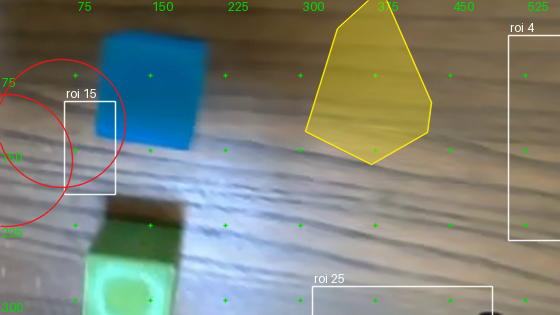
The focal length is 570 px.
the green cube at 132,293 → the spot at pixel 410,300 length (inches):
3.7
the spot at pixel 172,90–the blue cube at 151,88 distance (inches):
0.2
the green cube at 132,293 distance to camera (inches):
6.3
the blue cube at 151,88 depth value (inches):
5.7
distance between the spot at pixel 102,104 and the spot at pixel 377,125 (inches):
3.3
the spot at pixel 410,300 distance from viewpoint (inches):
7.8
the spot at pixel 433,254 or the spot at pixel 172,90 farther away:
spot at pixel 433,254
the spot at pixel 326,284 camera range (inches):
7.7
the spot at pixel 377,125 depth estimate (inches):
7.2
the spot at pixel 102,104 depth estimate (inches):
5.7
